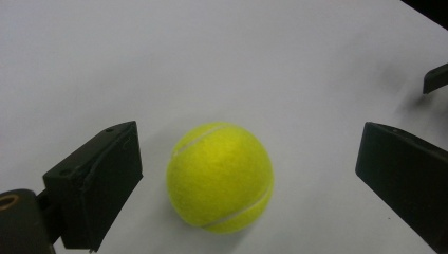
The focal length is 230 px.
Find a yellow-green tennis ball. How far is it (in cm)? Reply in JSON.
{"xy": [220, 175], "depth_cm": 11.5}
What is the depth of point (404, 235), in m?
0.190
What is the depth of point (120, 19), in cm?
23.4
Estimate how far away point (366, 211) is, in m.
0.193
